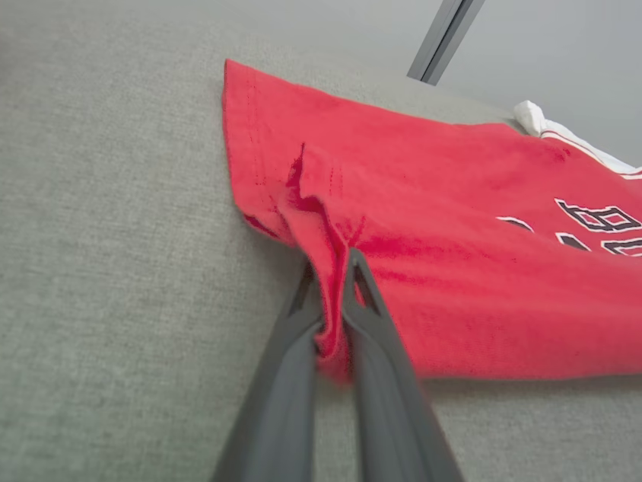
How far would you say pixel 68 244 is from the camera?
0.139 meters

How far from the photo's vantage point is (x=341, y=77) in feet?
0.975

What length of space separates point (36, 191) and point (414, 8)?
1.988 feet

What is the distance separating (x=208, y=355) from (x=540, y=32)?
737 millimetres

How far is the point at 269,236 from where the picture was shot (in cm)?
16.0

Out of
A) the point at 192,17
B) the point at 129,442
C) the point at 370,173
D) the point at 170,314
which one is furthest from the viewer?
the point at 192,17

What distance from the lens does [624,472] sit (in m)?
0.147

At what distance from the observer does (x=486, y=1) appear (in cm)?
57.1

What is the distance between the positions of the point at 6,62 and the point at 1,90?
0.027 m

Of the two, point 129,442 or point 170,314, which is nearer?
point 129,442

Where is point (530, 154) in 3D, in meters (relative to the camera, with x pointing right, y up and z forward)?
(0.163, 0.067, 0.280)

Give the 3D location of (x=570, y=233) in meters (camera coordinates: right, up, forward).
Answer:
(0.162, 0.005, 0.233)

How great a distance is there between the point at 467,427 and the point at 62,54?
277 millimetres

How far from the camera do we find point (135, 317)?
130 millimetres

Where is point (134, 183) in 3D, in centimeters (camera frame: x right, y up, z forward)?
(-8.0, 2.5, 16.4)

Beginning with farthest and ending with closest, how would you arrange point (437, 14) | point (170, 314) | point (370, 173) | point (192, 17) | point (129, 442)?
point (437, 14), point (192, 17), point (370, 173), point (170, 314), point (129, 442)

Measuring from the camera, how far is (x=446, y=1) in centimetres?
57.0

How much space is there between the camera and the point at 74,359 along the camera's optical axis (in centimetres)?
11.7

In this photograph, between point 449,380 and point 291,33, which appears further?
point 291,33

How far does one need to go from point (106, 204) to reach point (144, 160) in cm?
3.1

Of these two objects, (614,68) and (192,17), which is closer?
(192,17)

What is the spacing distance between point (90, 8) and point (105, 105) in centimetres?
12.7

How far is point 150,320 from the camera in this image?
130 millimetres
